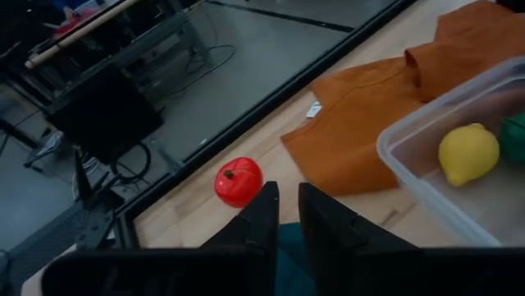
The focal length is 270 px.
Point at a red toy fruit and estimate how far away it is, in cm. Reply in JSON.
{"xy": [239, 176], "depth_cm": 29.5}
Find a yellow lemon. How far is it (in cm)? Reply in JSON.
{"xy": [469, 146], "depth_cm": 22.7}
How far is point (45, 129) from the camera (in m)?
2.74
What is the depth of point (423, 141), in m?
0.25
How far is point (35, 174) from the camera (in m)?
2.55
